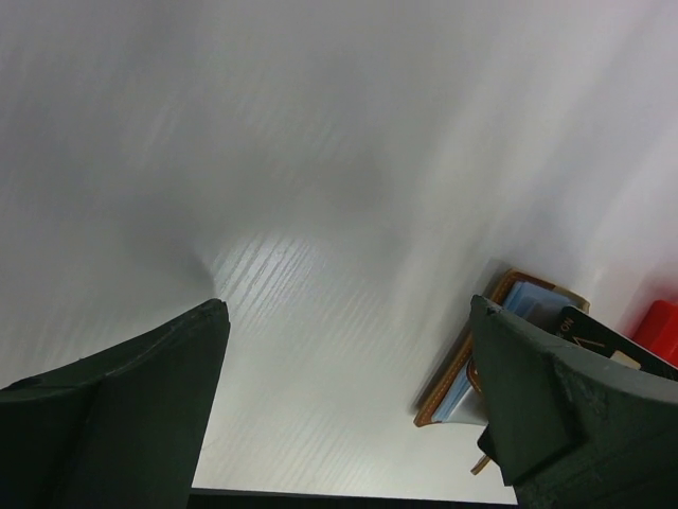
distance the spot at [27, 29] and the spot at [331, 380]
I need it in centimetres. Tell me briefly.
It comes to 17.1 centimetres.
distance the spot at [283, 161] and the spot at [494, 478]
I need it in centimetres. Tell me briefly.
It comes to 30.6 centimetres.
distance the spot at [311, 314] and the spot at [477, 124]
I need it in centimetres. Tell me briefly.
It comes to 10.9 centimetres.
how far away is the spot at [27, 29] from the camera in this shot
I need it in centimetres. Tell me briefly.
The camera is 10.5 centimetres from the spot at [27, 29].
